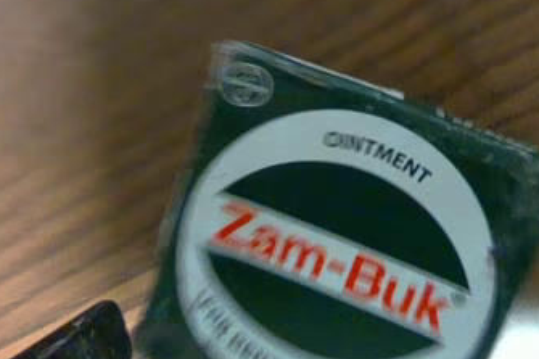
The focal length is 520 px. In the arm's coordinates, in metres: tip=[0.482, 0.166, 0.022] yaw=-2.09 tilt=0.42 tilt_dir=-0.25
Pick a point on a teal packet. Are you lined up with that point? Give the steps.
Teal packet: at (357, 224)
Going straight down, the gripper lands at: (346, 339)
Error right in the image: about 0.002 m
Error up in the image: about 0.021 m
Image right, in the arm's axes = (cos(yaw), sin(yaw)) = (cos(-2.09), sin(-2.09)) = (-0.496, -0.868)
Image up, in the arm's axes = (-sin(yaw), cos(yaw)) = (0.868, -0.496)
Move = error right * image right + error up * image up = 0.002 * (-0.496, -0.868) + 0.021 * (0.868, -0.496) = (0.017, -0.012) m
New position = tip + move = (0.482, 0.166) + (0.017, -0.012) = (0.499, 0.154) m
Distance to move = sqrt(0.017^2 + (-0.012)^2) = 0.021 m
Lined up (within 0.02 m)? 0.021 >= 0.02, so no
